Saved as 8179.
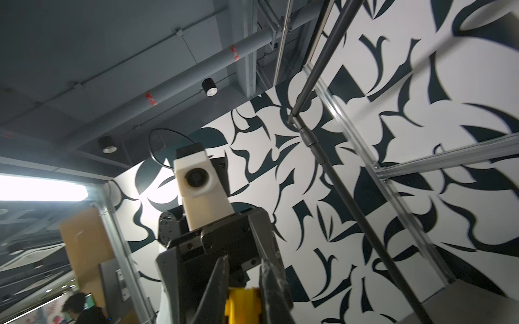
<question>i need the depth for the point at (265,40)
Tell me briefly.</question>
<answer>The camera is 214.1 centimeters from the point at (265,40).</answer>
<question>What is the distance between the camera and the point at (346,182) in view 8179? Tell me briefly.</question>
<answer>Maybe 73.6 centimeters.</answer>
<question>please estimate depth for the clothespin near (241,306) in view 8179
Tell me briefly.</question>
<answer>6.5 centimeters, roughly.</answer>
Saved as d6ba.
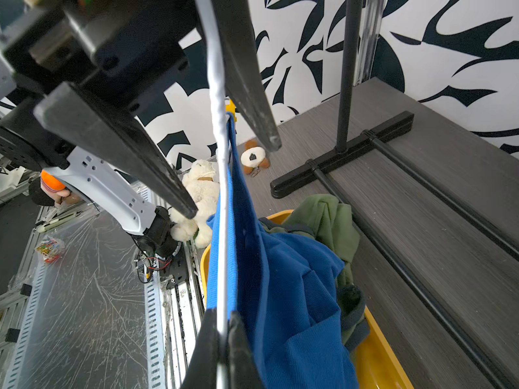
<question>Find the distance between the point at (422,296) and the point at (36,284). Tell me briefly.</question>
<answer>Approximately 93.6 centimeters.</answer>
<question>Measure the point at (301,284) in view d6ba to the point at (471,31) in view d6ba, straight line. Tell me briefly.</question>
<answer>I'd say 60.7 centimeters.</answer>
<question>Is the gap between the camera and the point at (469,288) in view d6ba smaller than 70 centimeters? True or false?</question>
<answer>True.</answer>
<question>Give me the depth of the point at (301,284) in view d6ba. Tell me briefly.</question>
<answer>Estimated at 28.3 centimeters.</answer>
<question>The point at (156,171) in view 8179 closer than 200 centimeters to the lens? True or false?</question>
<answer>True.</answer>
